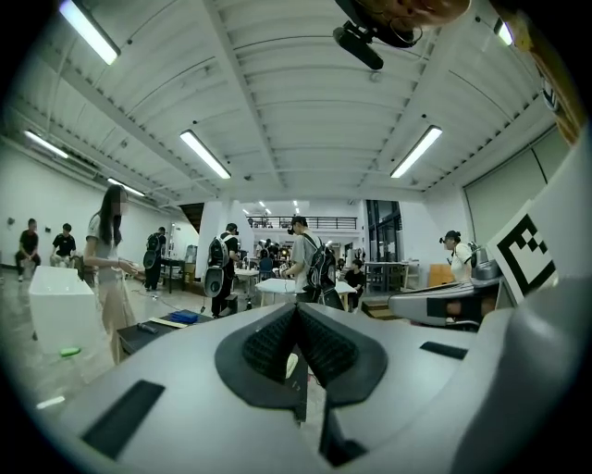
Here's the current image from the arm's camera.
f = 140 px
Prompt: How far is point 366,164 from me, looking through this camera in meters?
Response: 2.57

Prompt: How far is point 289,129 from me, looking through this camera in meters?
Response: 1.86

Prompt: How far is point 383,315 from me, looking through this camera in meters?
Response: 2.35

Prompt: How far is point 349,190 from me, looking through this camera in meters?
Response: 3.53

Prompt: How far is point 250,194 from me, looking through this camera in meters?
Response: 3.76

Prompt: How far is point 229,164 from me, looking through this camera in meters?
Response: 2.68

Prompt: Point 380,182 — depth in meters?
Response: 3.19

